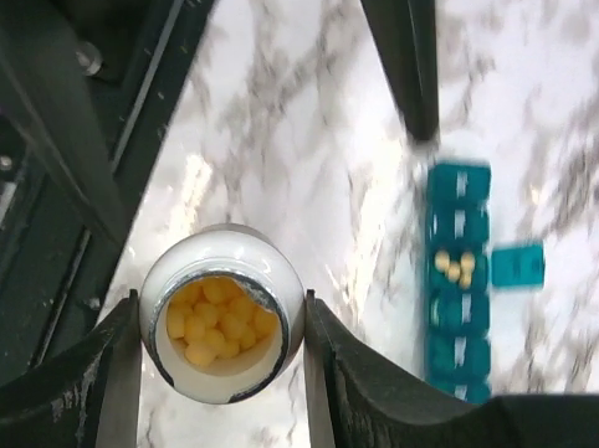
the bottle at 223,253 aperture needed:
0.046m
